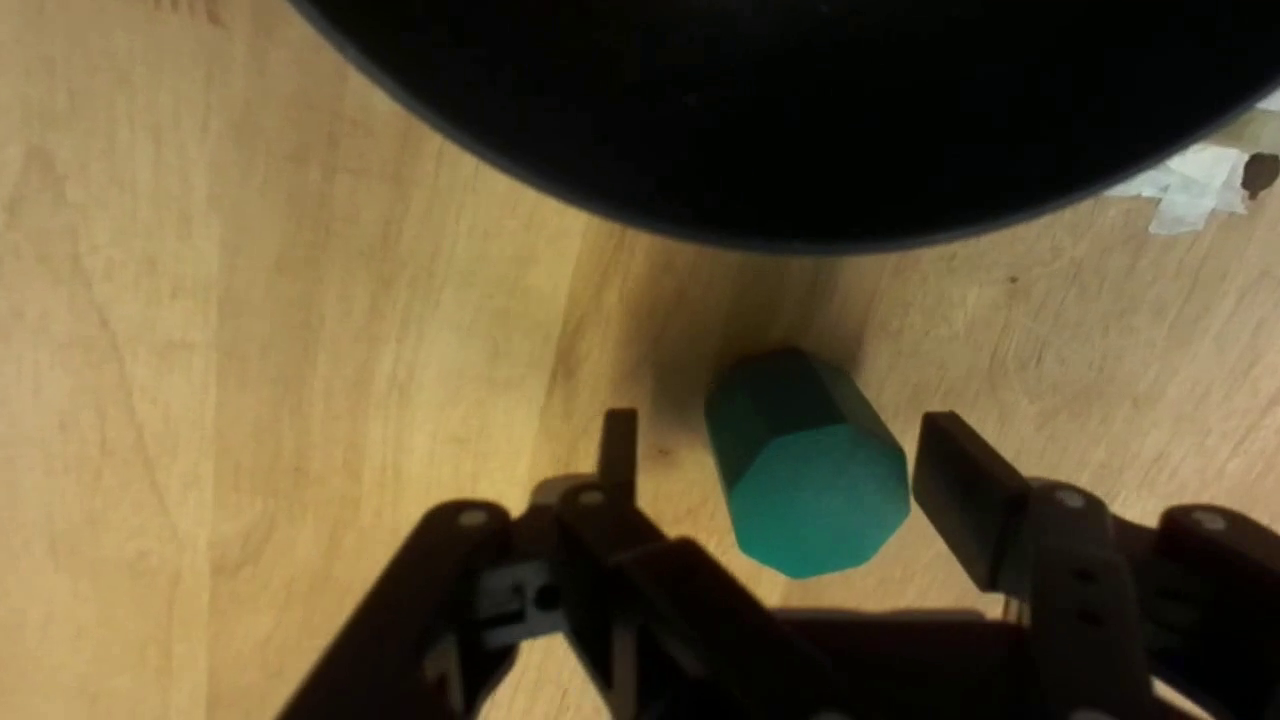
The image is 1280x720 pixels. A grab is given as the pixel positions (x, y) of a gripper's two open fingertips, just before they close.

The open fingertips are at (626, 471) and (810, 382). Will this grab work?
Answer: No

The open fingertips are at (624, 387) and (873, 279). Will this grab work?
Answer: No

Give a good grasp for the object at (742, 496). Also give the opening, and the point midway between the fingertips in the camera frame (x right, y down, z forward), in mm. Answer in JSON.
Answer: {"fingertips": [[676, 481], [910, 380]], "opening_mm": 60, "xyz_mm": [36, 16, 176]}

